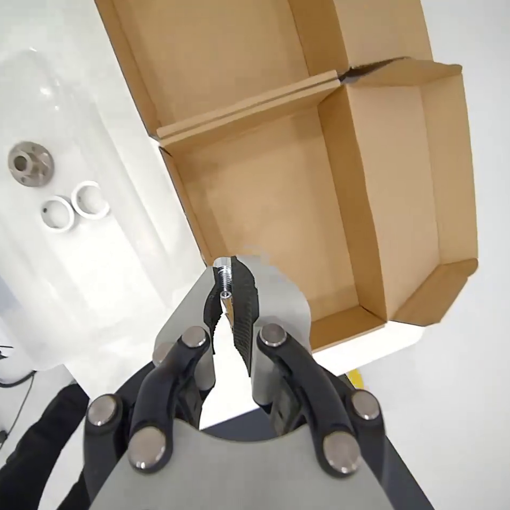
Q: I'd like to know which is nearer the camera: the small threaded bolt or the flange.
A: The nearer one is the small threaded bolt.
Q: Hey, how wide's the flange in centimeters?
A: I'd estimate 5.1 cm.
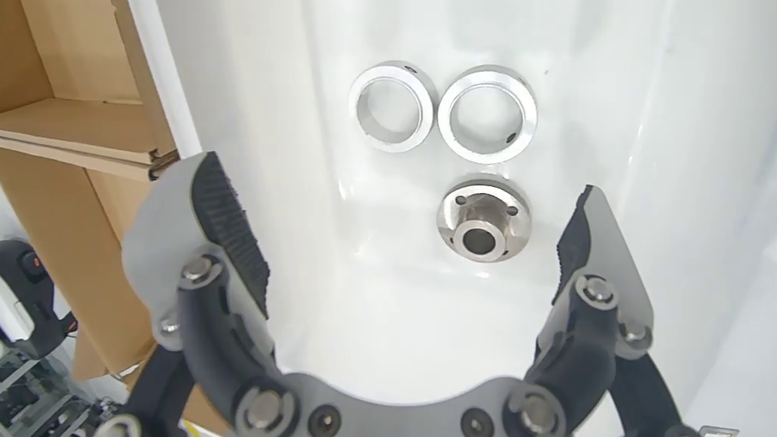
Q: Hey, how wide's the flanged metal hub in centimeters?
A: I'd estimate 5.7 cm.
